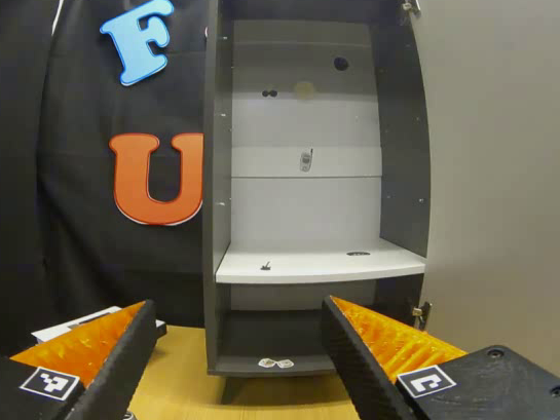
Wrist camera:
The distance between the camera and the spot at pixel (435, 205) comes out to 0.482 m.
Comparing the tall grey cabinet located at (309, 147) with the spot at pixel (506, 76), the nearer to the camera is the spot at pixel (506, 76).
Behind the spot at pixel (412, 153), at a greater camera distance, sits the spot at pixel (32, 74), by 0.143 m.
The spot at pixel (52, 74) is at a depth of 0.760 m.
